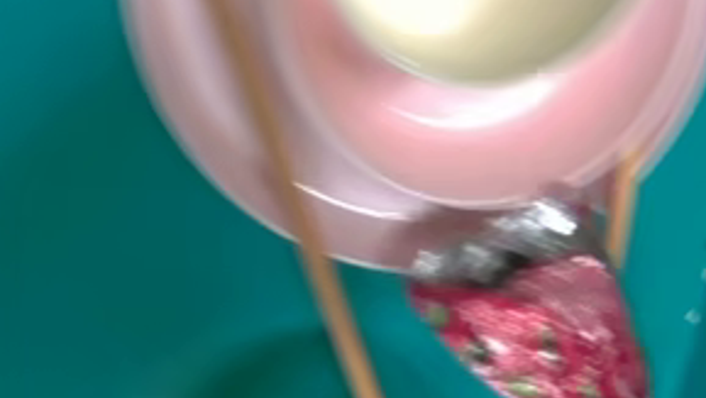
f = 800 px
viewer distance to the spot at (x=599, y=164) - 0.234 meters
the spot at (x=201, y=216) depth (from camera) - 0.279 meters
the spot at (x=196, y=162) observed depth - 0.274 meters
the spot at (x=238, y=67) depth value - 0.245 meters
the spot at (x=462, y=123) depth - 0.229 meters
